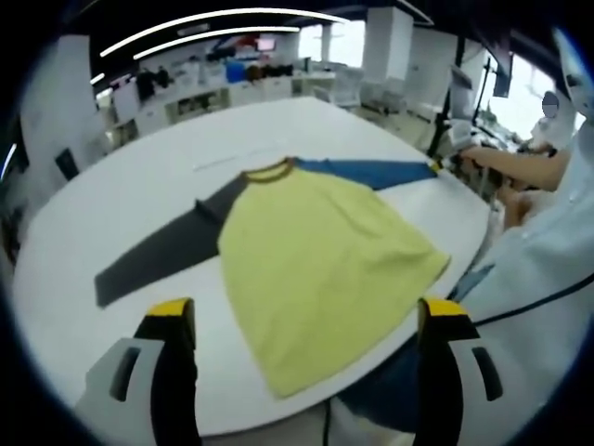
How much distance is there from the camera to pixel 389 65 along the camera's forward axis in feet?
9.030

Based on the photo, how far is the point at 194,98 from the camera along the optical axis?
325.4 cm

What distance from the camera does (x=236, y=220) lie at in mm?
352

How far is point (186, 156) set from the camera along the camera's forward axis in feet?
1.758

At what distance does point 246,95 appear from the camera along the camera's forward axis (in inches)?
75.64

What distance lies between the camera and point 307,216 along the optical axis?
14.36 inches

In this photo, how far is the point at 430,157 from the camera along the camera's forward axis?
76.3 centimetres

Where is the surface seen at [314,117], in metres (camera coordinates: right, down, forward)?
(0.042, -0.434, 0.780)

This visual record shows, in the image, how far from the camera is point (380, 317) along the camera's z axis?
237mm

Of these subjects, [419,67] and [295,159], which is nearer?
[295,159]

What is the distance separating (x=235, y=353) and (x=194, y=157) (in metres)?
0.554

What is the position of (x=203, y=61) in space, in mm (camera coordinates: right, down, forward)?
(-2628, -4054, 3411)

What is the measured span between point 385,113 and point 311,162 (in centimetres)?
326.6

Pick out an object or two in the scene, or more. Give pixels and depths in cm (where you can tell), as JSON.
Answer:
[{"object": "blue sleeve", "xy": [371, 171], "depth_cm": 48.8}, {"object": "white coat", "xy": [548, 269]}, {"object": "thin strip", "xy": [218, 163], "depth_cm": 50.1}, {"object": "brown collar", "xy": [270, 171], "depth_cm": 46.5}, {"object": "white table", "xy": [111, 204]}, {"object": "grey sleeve", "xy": [167, 255], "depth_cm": 28.9}]

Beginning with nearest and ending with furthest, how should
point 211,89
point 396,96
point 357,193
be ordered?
point 357,193 → point 211,89 → point 396,96

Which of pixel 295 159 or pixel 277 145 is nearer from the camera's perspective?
pixel 295 159

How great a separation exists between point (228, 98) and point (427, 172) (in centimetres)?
228.4

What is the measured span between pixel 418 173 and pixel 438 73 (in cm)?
438.0
